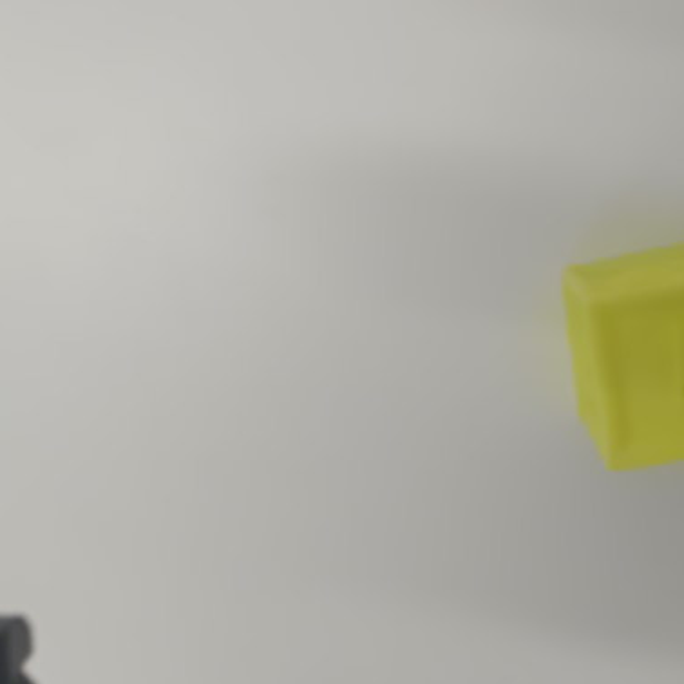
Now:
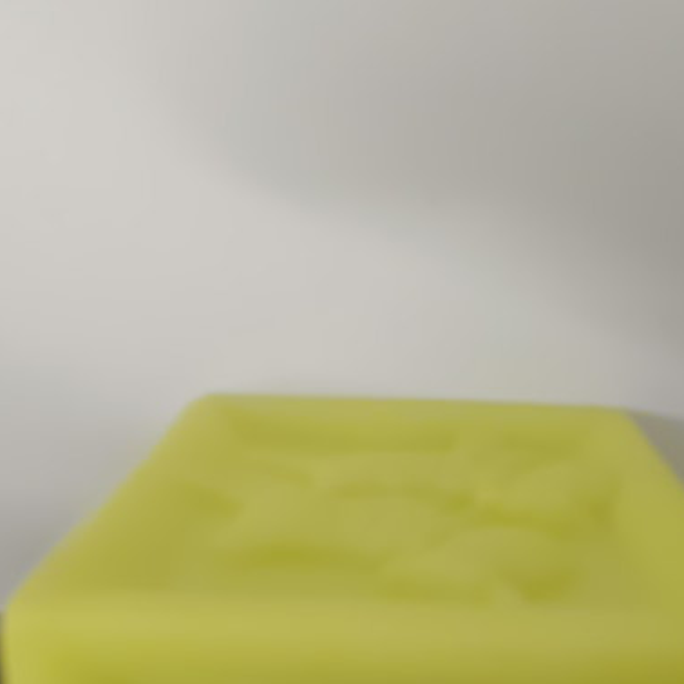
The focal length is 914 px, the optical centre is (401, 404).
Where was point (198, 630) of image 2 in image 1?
[630, 292]
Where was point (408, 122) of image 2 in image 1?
[625, 148]
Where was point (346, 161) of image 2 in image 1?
[606, 167]
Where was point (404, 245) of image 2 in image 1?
[631, 191]
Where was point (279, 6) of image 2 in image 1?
[577, 121]
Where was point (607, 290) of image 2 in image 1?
out of view
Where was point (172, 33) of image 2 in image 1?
[542, 139]
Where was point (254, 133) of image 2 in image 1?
[573, 165]
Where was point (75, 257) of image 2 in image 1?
[515, 223]
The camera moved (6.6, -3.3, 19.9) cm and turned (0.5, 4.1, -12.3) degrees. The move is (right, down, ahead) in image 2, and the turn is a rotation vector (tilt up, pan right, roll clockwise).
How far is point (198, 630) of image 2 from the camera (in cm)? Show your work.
Same point in image 1: (630, 292)
Lens distortion: small
With the camera's turn undone = (630, 292) rotated by (-0.5, -4.1, 12.3) degrees = (579, 345)
Disparity in x = 579 - 198 = 381 px
Pixels from centre = 579 - 401 = 178 px
Depth = (focal length · move right - pixels from centre · move ahead) / disparity = (914 · 6.6 - 178 · 19.9) / 381 = (6032.4 - 3542.2) / 381 = 2490.2 / 381 = 6.5 cm
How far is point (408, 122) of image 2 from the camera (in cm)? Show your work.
Same point in image 1: (625, 148)
Lens distortion: small
With the camera's turn undone = (625, 148) rotated by (-0.5, -4.1, 12.3) degrees = (604, 206)
Disparity in x = 604 - 408 = 196 px
Pixels from centre = 604 - 401 = 203 px
Depth = (focal length · move right - pixels from centre · move ahead) / disparity = (914 · 6.6 - 203 · 19.9) / 196 = (6032.4 - 4039.7) / 196 = 1992.7 / 196 = 10.2 cm
